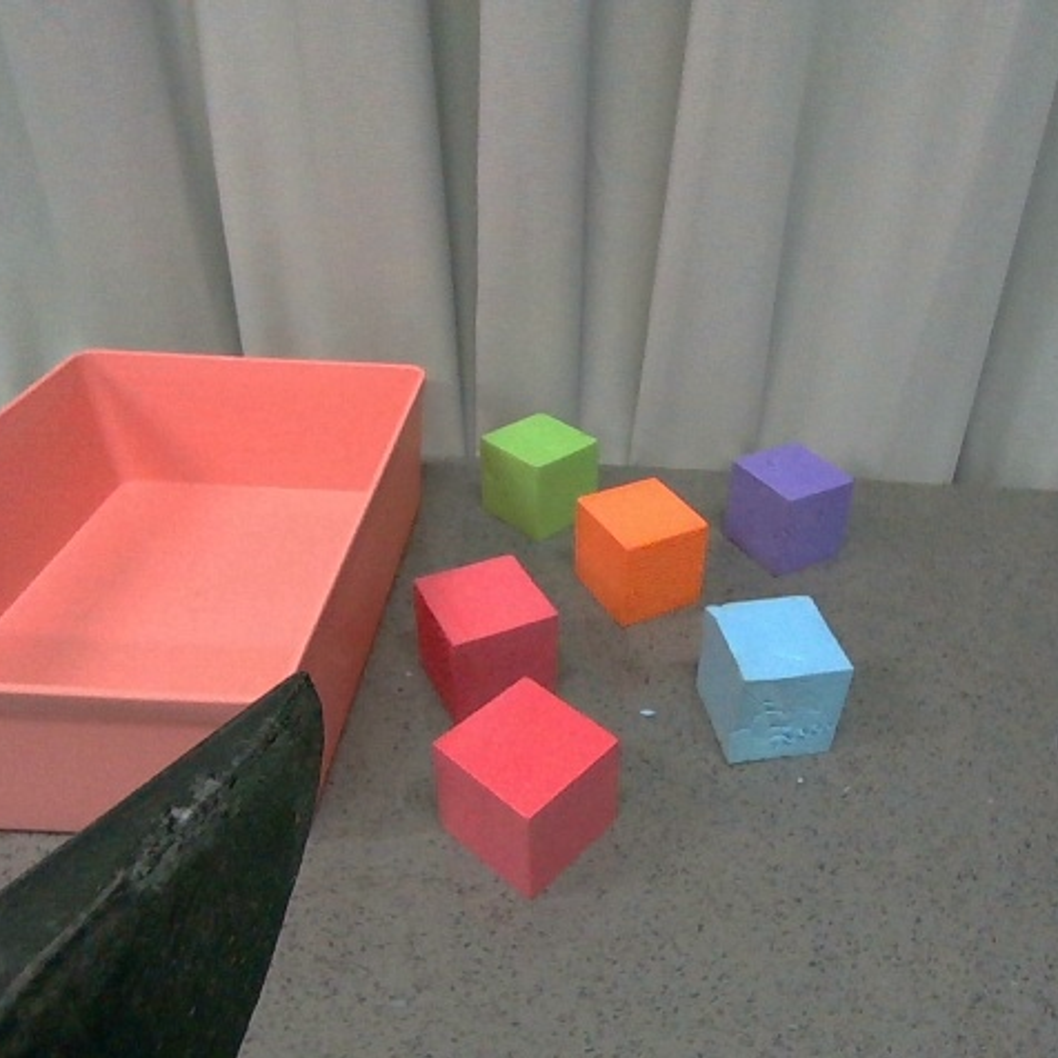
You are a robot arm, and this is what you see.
where is the red cube @ (487, 627) relative to the smooth block @ (527, 772) in camera left/right, up/down, forward/back terms? Measure in inches. A rough figure will do.
Left 1 inch, up 2 inches, forward 3 inches.
Is the smooth block @ (527, 772) wider than 4 inches in width? Reply YES or NO.
NO.
